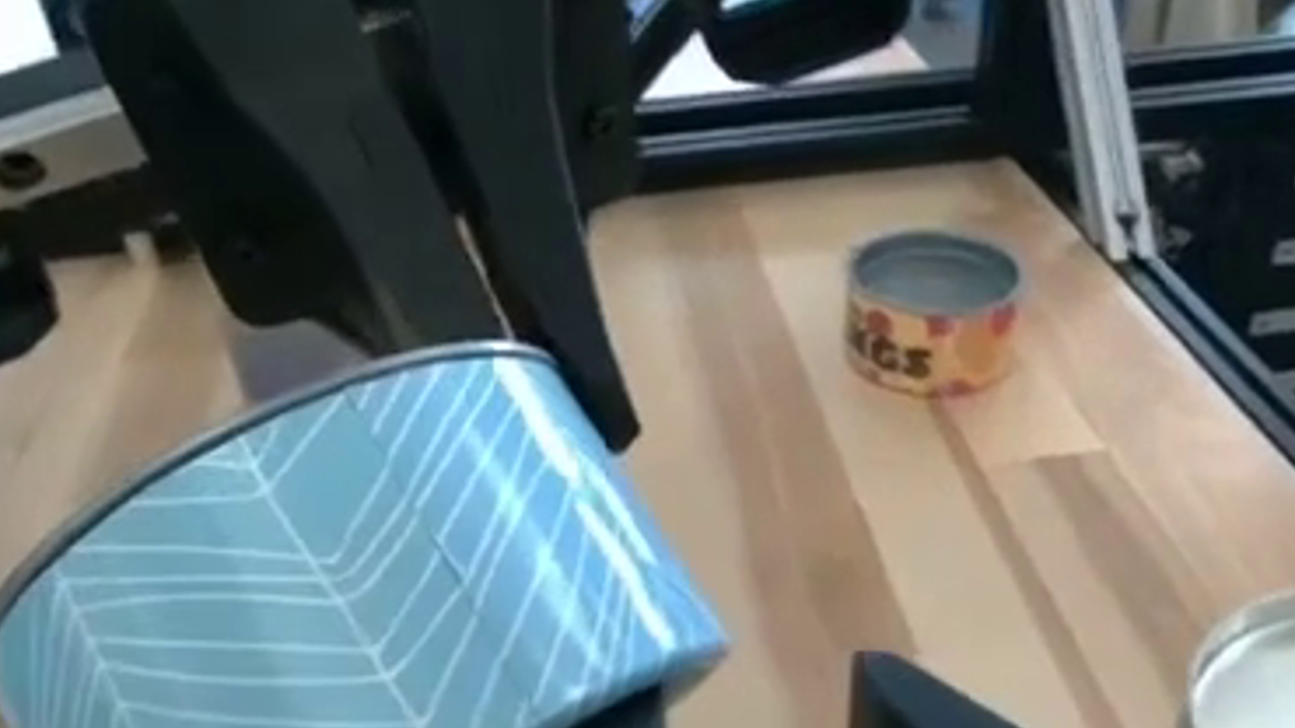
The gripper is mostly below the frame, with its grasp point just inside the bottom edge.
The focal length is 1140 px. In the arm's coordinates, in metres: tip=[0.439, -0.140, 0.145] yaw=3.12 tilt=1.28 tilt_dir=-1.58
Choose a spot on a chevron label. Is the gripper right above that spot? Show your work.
Chevron label: at (337, 624)
Where the gripper would land: below the picture
Error right in the picture ≈ -0.034 m
Error up in the picture ≈ -0.011 m, ignoring height (the point only appears above the landing spot because of the viewpoint)
Picture right, in the arm's axes = (cos(yaw), sin(yaw)) = (cos(3.12), sin(3.12)) = (-1.000, 0.022)
Picture up, in the arm's axes = (-sin(yaw), cos(yaw)) = (-0.022, -1.000)
Move = error right × picture right + error up × picture up = -0.034 × (-1.000, 0.022) + (-0.011) × (-0.022, -1.000) = (0.034, 0.010) m
Target = tip + move = (0.439, -0.140) + (0.034, 0.010) = (0.473, -0.130) m
Distance to move = √(0.034² + 0.010²) = 0.035 m
Lined up (within 0.02 m)? 0.035 ≥ 0.02, so no
